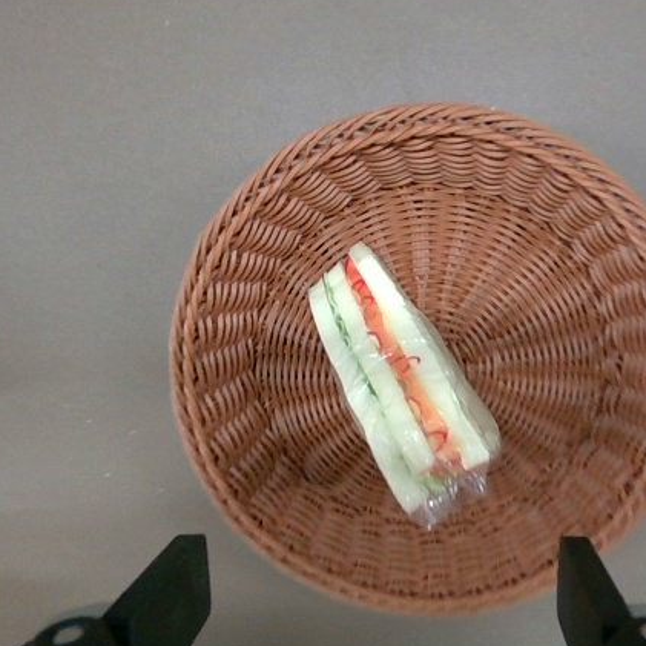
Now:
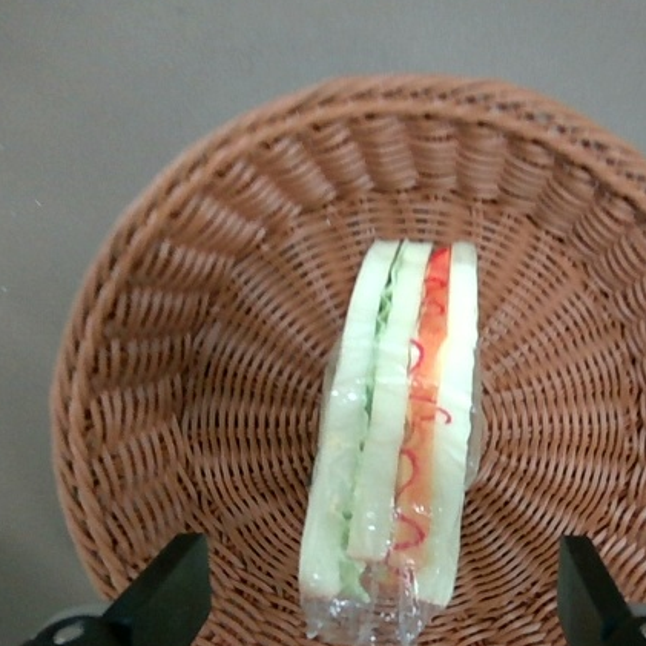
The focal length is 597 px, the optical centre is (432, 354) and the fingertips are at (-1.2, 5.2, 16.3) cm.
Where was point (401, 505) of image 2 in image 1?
[425, 428]
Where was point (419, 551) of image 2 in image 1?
[450, 443]
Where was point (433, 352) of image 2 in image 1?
[382, 328]
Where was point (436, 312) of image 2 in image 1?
[369, 303]
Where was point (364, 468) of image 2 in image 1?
[392, 424]
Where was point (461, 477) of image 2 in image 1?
[446, 387]
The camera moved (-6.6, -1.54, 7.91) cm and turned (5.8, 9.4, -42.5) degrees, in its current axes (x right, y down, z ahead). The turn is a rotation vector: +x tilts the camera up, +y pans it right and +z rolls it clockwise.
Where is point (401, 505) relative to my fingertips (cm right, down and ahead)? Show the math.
Match in image 1: (425, 428)
Lens distortion: small
Without the rotation = (425, 428) rotated by (-5.8, -9.4, 42.5) degrees = (261, 426)
Shift in x = 261 - 401 = -140 px
Pixels from centre = 261 - 432 = -171 px
Depth = (focal length * move right - pixels from centre * move ahead) / shift = (597 * (-6.6) - (-171) * 7.91) / (-140) = (-3940.2 - (-1352.61)) / (-140) = -2587.59 / (-140) = 18.5 cm
Right of the camera = (x - centre x) * depth / focal length = (401 - 432) * 18.5 / 597 = -1.0 cm
Down from the camera = (y - centre y) * depth / focal length = (505 - 354) * 18.5 / 597 = 4.7 cm
From the fingertips = (right, down, depth) - fingertips = (-1.0, 4.7, 18.5) - (-1.2, 5.2, 16.3) = (0.2, -0.5, 2.2) cm
Between the fingers? no
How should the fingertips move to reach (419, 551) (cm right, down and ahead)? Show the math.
Match in image 1: (450, 443)
Lens distortion: small
Without the rotation = (450, 443) rotated by (-5.8, -9.4, 42.5) degrees = (270, 455)
Shift in x = 270 - 419 = -149 px
Pixels from centre = 270 - 432 = -162 px
Depth = (focal length * move right - pixels from centre * move ahead) / shift = (597 * (-6.6) - (-162) * 7.91) / (-149) = (-3940.2 - (-1281.42)) / (-149) = -2658.78 / (-149) = 17.8 cm
Right of the camera = (x - centre x) * depth / focal length = (419 - 432) * 17.8 / 597 = -0.4 cm
Down from the camera = (y - centre y) * depth / focal length = (551 - 354) * 17.8 / 597 = 5.9 cm
From the fingertips = (right, down, depth) - fingertips = (-0.4, 5.9, 17.8) - (-1.2, 5.2, 16.3) = (0.8, 0.7, 1.5) cm
Between the fingers? maybe
